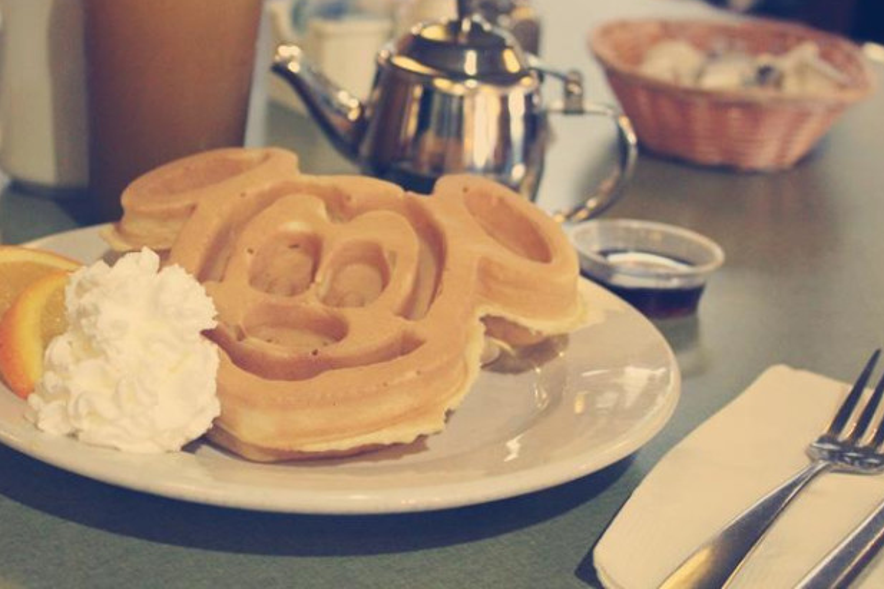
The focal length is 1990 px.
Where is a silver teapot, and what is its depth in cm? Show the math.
Pixel: (456, 108)
Edges: (272, 68), (633, 142)
Size in pixels = √((633 - 272)² + (142 - 68)²) = 369 px
True size ≈ 16.5 cm
Distance = focal length · true size / size in pixels = 1990 · 16.5 / 369 = 89.0 cm
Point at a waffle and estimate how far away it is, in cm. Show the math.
Pixel: (350, 291)
Edges: (105, 235), (578, 321)
Size in pixels = √((578 - 105)² + (321 - 235)²) = 481 px
True size ≈ 18.0 cm
Distance = focal length · true size / size in pixels = 1990 · 18.0 / 481 = 74.5 cm
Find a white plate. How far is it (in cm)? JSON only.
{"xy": [388, 480], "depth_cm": 66.7}
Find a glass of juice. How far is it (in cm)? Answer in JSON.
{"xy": [168, 33], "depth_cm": 85.5}
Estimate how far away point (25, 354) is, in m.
0.695
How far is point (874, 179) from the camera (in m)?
1.090
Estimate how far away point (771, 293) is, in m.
0.911
